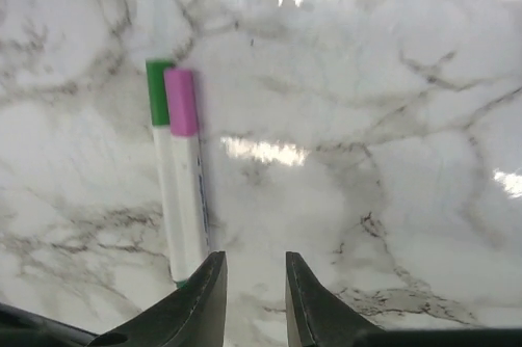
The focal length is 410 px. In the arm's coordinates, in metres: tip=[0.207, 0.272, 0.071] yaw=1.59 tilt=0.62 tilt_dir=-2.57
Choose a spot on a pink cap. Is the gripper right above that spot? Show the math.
Pink cap: at (179, 80)
Going straight down, the gripper lands at: (301, 212)
Error right in the picture ≈ -0.054 m
Error up in the picture ≈ 0.062 m
Picture right, in the arm's axes = (cos(yaw), sin(yaw)) = (cos(1.59), sin(1.59)) = (-0.019, 1.000)
Picture up, in the arm's axes = (-sin(yaw), cos(yaw)) = (-1.000, -0.019)
Move = error right × picture right + error up × picture up = -0.054 × (-0.019, 1.000) + 0.062 × (-1.000, -0.019) = (-0.061, -0.055) m
Goal = tip + move = (0.207, 0.272) + (-0.061, -0.055) = (0.146, 0.217) m
Length of the move = √((-0.061)² + (-0.055)²) = 0.082 m
Lined up (within 0.02 m)? 0.082 ≥ 0.02, so no
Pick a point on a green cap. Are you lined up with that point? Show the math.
Green cap: at (156, 67)
Going straight down, the gripper lands at: (301, 212)
Error right in the picture ≈ -0.066 m
Error up in the picture ≈ 0.067 m
Picture right, in the arm's axes = (cos(yaw), sin(yaw)) = (cos(1.59), sin(1.59)) = (-0.019, 1.000)
Picture up, in the arm's axes = (-sin(yaw), cos(yaw)) = (-1.000, -0.019)
Move = error right × picture right + error up × picture up = -0.066 × (-0.019, 1.000) + 0.067 × (-1.000, -0.019) = (-0.066, -0.067) m
Goal = tip + move = (0.207, 0.272) + (-0.066, -0.067) = (0.141, 0.205) m
Length of the move = √((-0.066)² + (-0.067)²) = 0.094 m
Lined up (within 0.02 m)? 0.094 ≥ 0.02, so no
